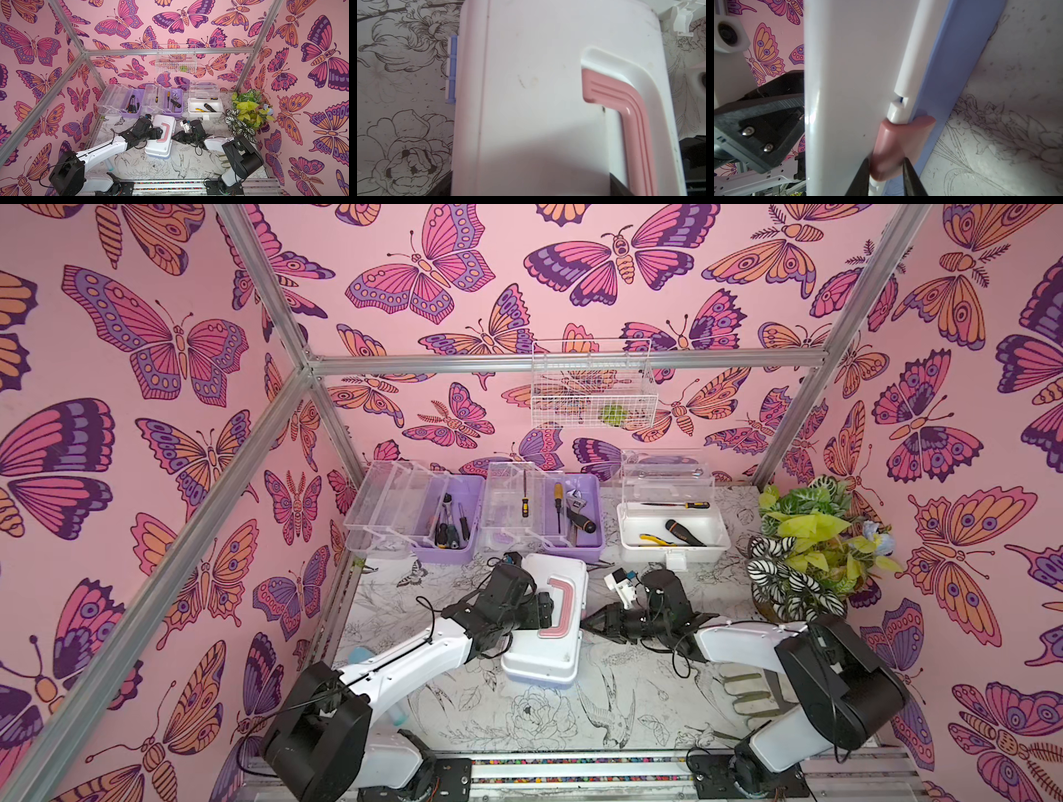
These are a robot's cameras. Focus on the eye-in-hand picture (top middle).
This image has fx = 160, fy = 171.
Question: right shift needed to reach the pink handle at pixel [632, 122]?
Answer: Yes

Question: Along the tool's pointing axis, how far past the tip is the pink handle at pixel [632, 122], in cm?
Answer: The pink handle at pixel [632, 122] is 1.5cm ahead.

